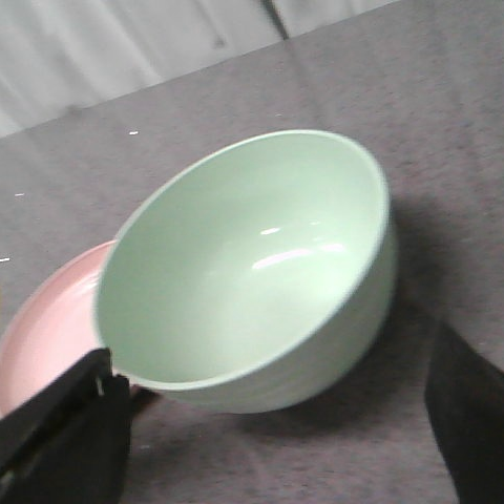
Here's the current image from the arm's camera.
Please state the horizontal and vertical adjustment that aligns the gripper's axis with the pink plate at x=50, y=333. Left 20.2 cm / down 17.9 cm
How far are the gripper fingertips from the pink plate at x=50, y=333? About 41.8 cm
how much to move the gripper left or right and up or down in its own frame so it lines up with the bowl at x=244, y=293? Left 2.0 cm / down 10.4 cm
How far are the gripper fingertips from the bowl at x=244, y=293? About 27.6 cm
